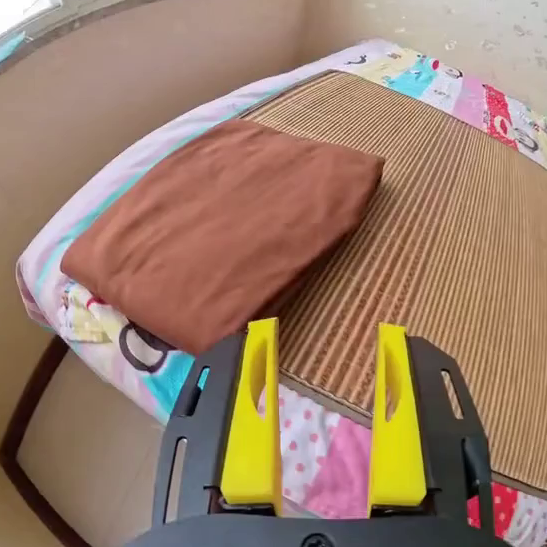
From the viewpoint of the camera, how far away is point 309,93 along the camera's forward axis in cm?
66.7

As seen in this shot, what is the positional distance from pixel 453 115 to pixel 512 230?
52.3cm

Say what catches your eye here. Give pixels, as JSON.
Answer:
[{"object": "brown pants", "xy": [218, 224]}]

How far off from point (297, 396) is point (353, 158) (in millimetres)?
343

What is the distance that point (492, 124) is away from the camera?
726 millimetres

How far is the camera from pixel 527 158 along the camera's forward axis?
60.7cm

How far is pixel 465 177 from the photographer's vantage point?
1.616ft

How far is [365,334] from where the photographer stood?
291 mm

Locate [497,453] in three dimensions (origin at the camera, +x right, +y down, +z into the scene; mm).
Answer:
(234, 185, 193)

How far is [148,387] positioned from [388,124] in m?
0.694

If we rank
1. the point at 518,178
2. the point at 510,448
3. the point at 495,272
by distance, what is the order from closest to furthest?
1. the point at 510,448
2. the point at 495,272
3. the point at 518,178

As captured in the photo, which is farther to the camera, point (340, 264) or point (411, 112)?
point (411, 112)

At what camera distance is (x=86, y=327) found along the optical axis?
286mm

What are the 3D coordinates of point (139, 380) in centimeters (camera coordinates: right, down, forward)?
(-13.6, 9.8, 25.3)

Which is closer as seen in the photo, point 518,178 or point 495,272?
point 495,272

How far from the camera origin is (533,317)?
293 millimetres

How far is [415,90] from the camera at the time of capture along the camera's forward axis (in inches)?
31.34

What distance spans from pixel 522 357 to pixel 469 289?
120 millimetres
